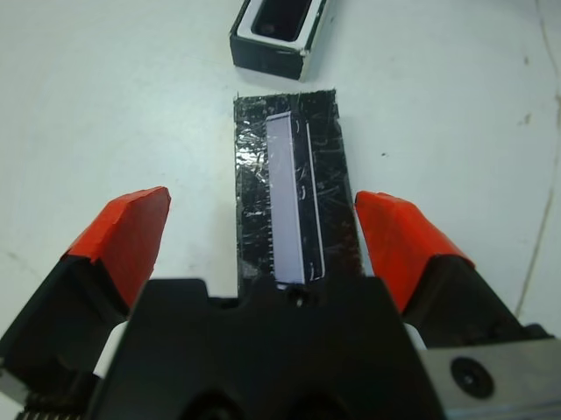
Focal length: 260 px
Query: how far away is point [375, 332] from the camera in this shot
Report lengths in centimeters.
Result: 4.9 centimeters
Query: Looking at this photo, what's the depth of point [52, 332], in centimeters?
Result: 6.2 centimeters
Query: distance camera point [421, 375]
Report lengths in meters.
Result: 0.043 meters
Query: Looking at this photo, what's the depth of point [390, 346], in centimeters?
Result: 4.7 centimeters
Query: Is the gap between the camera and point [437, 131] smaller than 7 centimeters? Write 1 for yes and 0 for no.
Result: 0
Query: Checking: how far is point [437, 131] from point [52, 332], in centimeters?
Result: 19.6 centimeters
